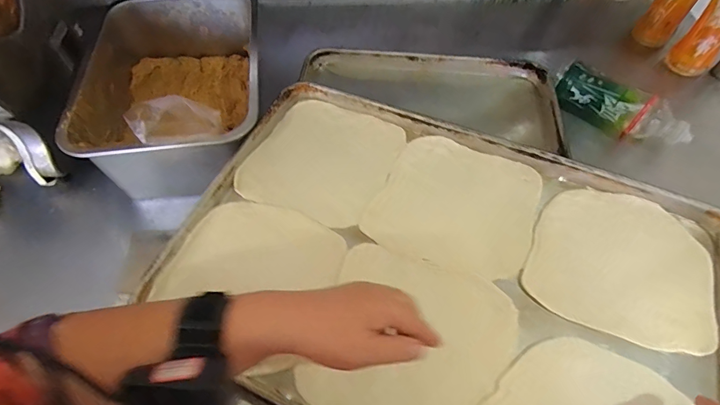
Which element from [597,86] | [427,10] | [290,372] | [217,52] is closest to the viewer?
[290,372]

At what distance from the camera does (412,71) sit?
694 millimetres

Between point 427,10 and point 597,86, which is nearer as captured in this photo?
point 597,86

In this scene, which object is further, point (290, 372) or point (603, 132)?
point (603, 132)

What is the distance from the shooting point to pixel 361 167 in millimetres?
546

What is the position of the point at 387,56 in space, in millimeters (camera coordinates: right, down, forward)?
(46, -253, 696)

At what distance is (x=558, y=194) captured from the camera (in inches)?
20.99

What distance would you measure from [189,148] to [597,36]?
103.3cm

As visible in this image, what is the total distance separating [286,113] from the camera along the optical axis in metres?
0.60

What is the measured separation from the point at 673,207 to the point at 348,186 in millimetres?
398

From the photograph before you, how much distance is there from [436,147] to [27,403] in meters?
0.50

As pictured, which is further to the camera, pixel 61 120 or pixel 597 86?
pixel 597 86

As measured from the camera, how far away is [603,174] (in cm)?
52.8

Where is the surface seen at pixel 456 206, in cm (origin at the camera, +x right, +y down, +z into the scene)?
(12.3, 0.5, 52.6)

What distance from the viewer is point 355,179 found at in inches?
21.05

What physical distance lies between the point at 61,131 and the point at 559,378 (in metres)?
0.65

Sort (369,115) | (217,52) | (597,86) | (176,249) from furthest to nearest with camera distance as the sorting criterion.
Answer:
1. (217,52)
2. (597,86)
3. (369,115)
4. (176,249)

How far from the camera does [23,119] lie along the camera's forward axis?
0.51 meters

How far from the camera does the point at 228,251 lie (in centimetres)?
48.3

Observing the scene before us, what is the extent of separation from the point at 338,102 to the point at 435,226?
0.24 meters

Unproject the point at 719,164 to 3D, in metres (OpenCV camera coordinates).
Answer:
(0.587, -0.063, 0.695)

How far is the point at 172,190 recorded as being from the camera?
0.63 metres

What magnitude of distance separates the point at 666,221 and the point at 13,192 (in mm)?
939
